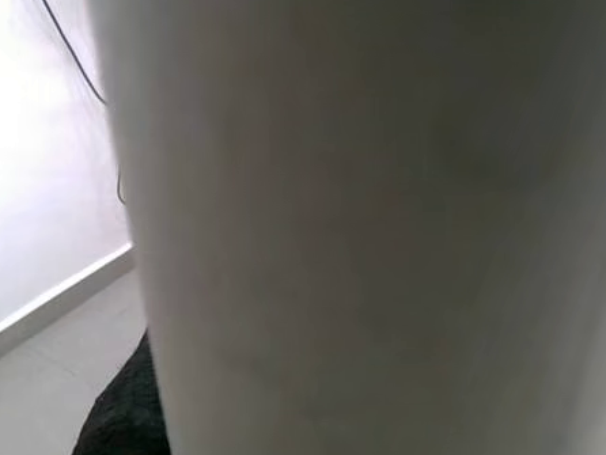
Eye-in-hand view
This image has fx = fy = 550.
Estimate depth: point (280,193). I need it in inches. 1.9 inches
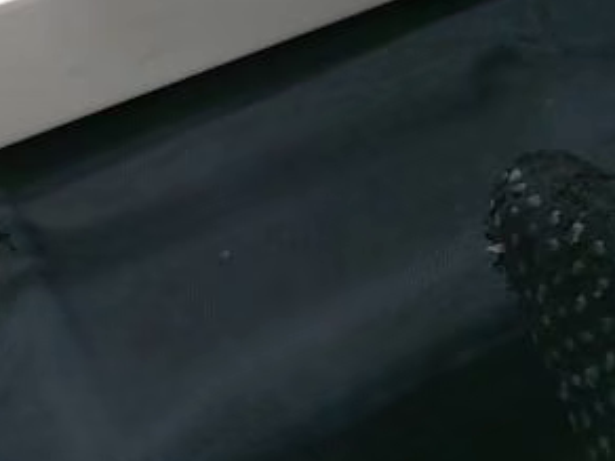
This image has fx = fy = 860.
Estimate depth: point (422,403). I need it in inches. 5.6 inches
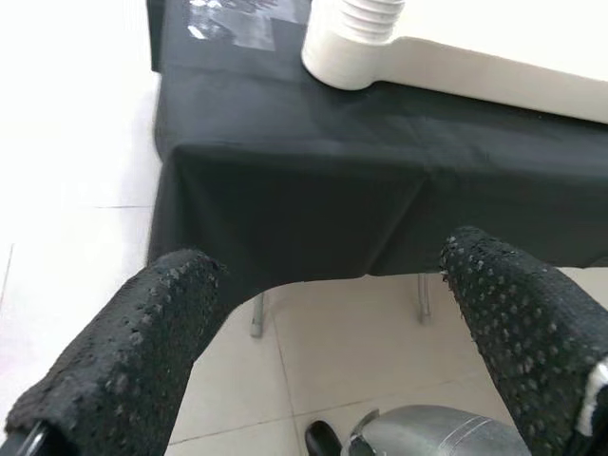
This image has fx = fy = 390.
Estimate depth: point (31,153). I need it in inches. 35.2 inches
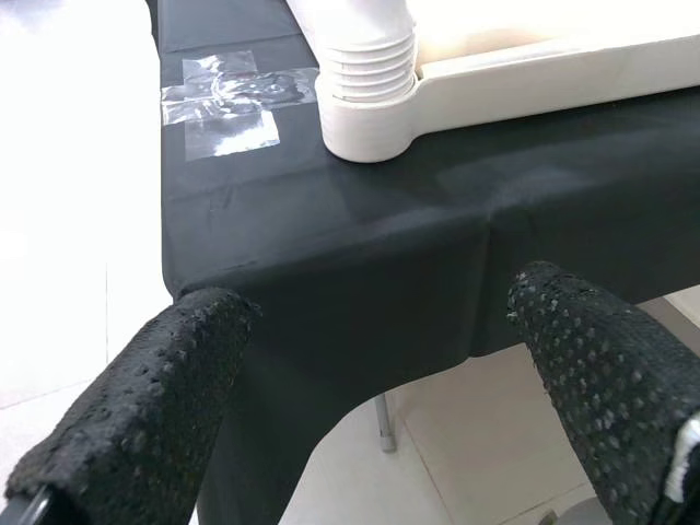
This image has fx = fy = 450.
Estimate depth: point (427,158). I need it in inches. 11.2 inches
